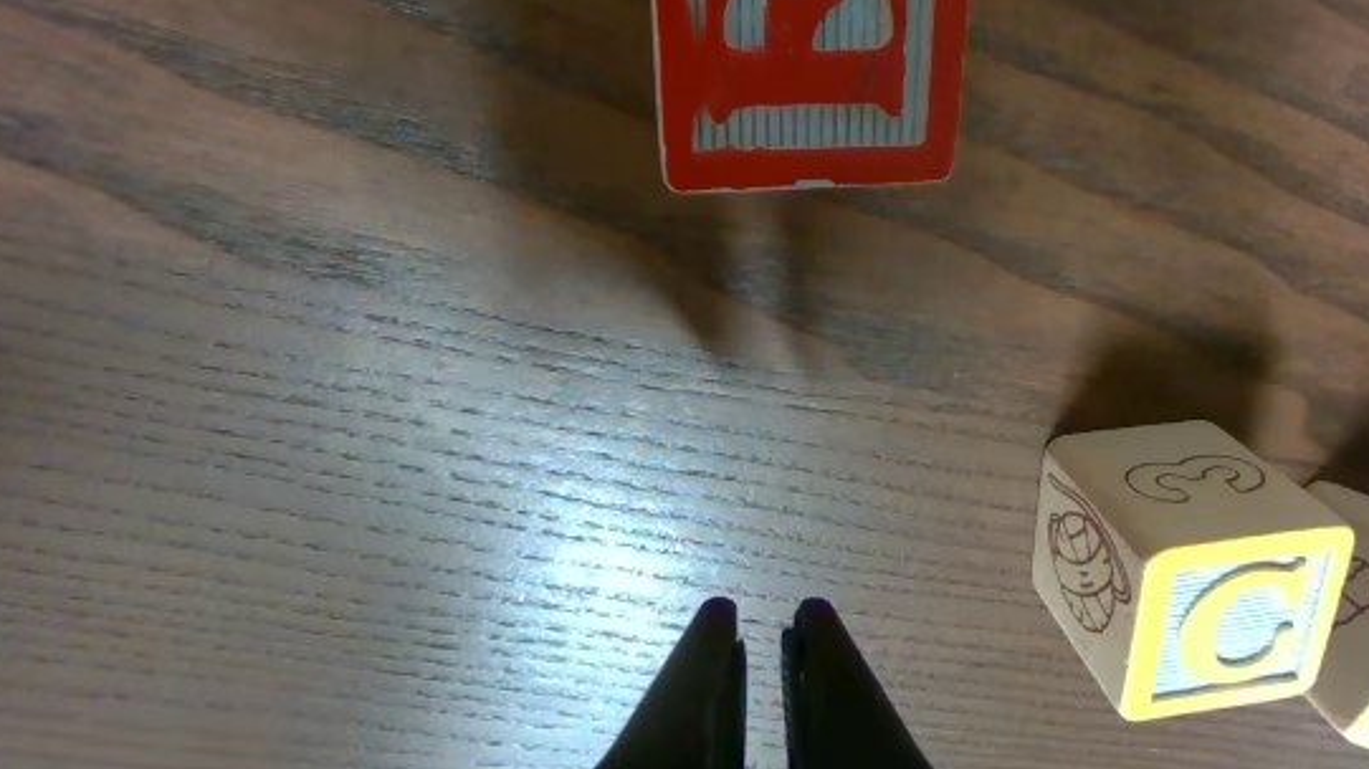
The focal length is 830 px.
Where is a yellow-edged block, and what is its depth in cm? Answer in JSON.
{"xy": [1193, 552], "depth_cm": 10.4}
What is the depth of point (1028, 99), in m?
0.109
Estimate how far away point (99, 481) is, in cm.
11.4
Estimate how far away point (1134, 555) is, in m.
0.107
